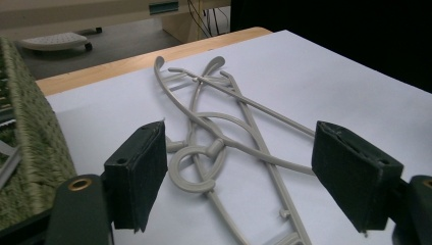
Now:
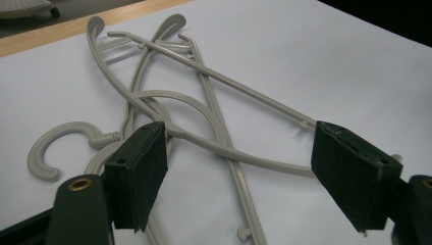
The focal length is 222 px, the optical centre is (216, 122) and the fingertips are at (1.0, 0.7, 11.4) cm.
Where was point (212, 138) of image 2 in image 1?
[254, 147]
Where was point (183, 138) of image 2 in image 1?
[233, 146]
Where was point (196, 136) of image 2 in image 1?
[241, 144]
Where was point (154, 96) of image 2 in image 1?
[207, 116]
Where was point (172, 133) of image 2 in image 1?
[225, 142]
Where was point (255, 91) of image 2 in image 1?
[283, 116]
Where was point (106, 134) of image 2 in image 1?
[177, 141]
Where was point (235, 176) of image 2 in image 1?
[274, 175]
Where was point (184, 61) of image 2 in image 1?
[227, 91]
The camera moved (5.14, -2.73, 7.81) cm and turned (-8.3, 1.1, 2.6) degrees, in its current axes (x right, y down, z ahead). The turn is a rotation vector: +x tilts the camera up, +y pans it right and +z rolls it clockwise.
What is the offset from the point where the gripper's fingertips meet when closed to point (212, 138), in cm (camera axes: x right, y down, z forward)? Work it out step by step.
Same point in image 1: (254, 147)
Lens distortion: small
Corrected for the turn = (254, 147) rotated by (8.3, -1.1, -2.6) degrees = (250, 113)
Disparity in x = 250 - 212 = 38 px
Pixels from centre = 250 - 216 = 34 px
Depth = (focal length * move right - pixels from centre * move ahead) / disparity = (222 * 5.14 - 34 * 7.81) / 38 = (1141.08 - 265.54) / 38 = 875.54 / 38 = 23.0 cm
Right of the camera = (x - centre x) * depth / focal length = (212 - 216) * 23.0 / 222 = -0.4 cm
Down from the camera = (y - centre y) * depth / focal length = (138 - 122) * 23.0 / 222 = 1.7 cm
Offset = (right, down, depth) - fingertips = (-0.4, 1.7, 23.0) - (1.0, 0.7, 11.4) = (-1.4, 1.0, 11.6) cm
Would the fingertips close on that exact spot? no
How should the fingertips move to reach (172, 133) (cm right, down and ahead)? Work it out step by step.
Same point in image 1: (225, 142)
Lens distortion: small
Corrected for the turn = (225, 142) rotated by (8.3, -1.1, -2.6) degrees = (221, 109)
Disparity in x = 221 - 172 = 49 px
Pixels from centre = 221 - 216 = 5 px
Depth = (focal length * move right - pixels from centre * move ahead) / disparity = (222 * 5.14 - 5 * 7.81) / 49 = (1141.08 - 39.05) / 49 = 1102.03 / 49 = 22.5 cm
Right of the camera = (x - centre x) * depth / focal length = (172 - 216) * 22.5 / 222 = -4.5 cm
Down from the camera = (y - centre y) * depth / focal length = (133 - 122) * 22.5 / 222 = 1.1 cm
Offset = (right, down, depth) - fingertips = (-4.5, 1.1, 22.5) - (1.0, 0.7, 11.4) = (-5.5, 0.4, 11.1) cm
Would the fingertips close on that exact spot? no
